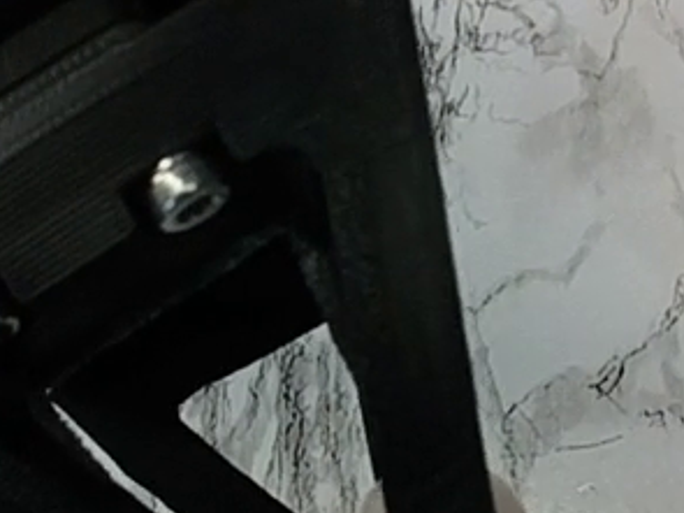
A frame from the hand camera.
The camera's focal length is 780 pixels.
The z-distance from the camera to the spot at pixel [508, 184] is 29cm.
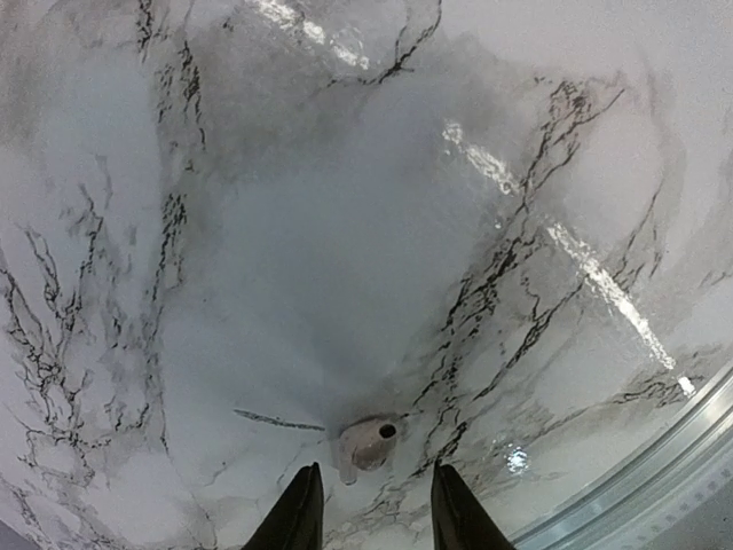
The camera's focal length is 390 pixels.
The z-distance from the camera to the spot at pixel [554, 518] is 14cm.
